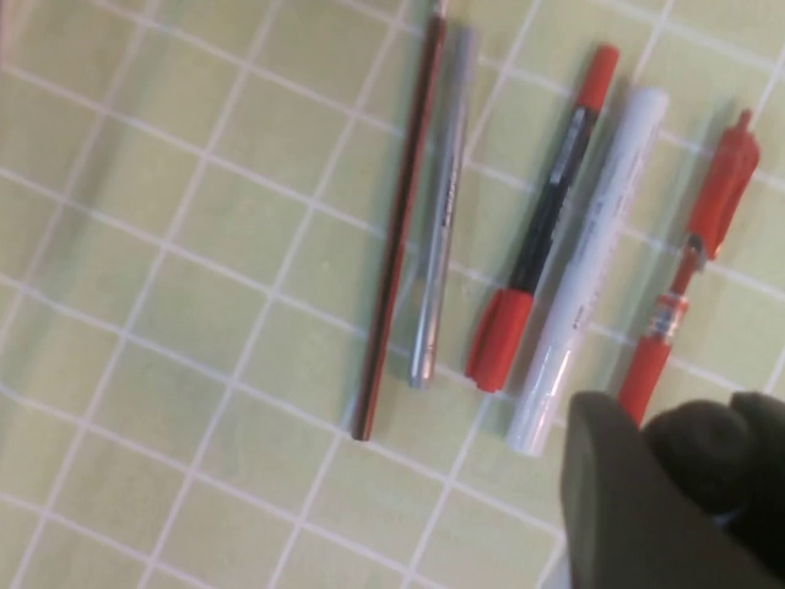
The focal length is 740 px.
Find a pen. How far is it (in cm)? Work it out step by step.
Location: (570, 309)
Endpoints: (568, 263), (603, 276)
Apparent size = √((603 − 568)² + (276 − 263)²) = 37 px
Physical size ≈ 1.4 cm
Depth = focal length × physical size ÷ apparent size = 740 × 1.4 ÷ 37 = 28.0 cm
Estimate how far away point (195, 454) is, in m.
0.300
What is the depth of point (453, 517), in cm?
29.4
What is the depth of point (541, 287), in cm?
28.9
